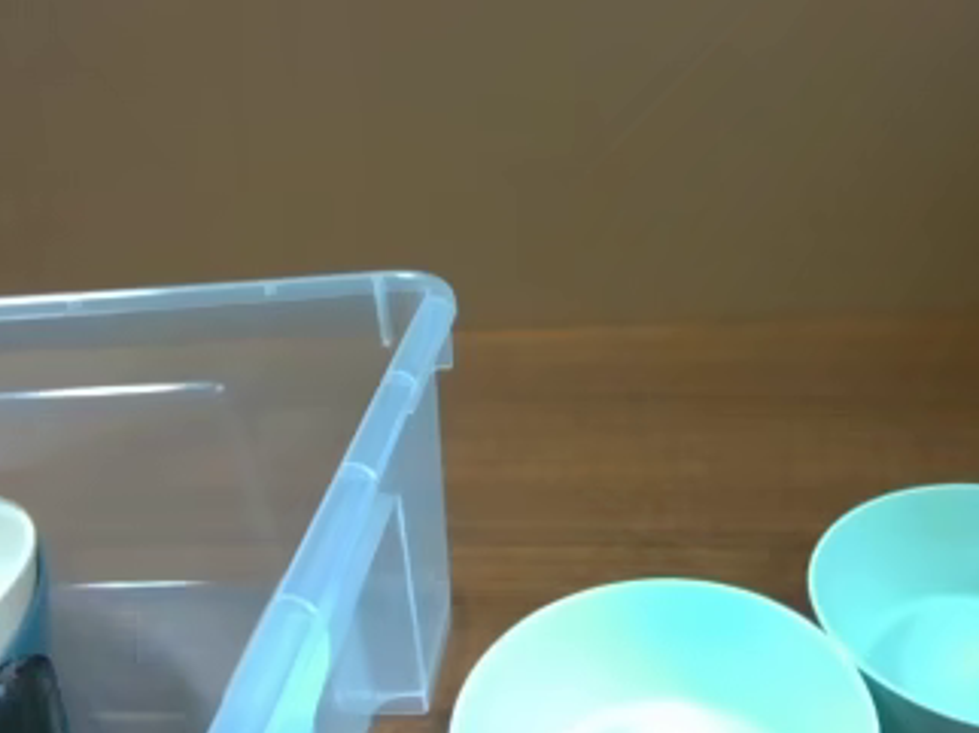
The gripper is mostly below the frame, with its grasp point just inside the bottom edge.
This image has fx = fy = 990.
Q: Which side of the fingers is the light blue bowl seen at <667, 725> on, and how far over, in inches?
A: Estimate: 1.3 in right.
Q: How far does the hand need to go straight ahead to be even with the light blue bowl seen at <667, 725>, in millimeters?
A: Close to 174 mm.
